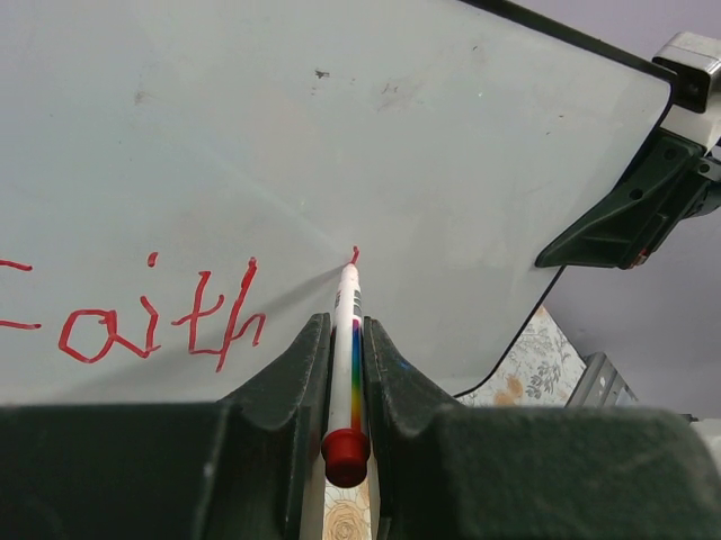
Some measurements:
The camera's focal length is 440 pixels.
The point at 340,219 is at a depth of 7.6 inches.
Given the point at 433,47 and the point at 264,300, the farther one from the lens is the point at 264,300.
The estimated depth of the point at 372,160 from the camera is 7.2 inches.
The actual distance between the point at 340,219 and the point at 264,300 is close to 2.0 inches.
distance from the point at 372,160 to the point at 516,190 is roughly 4.4 inches
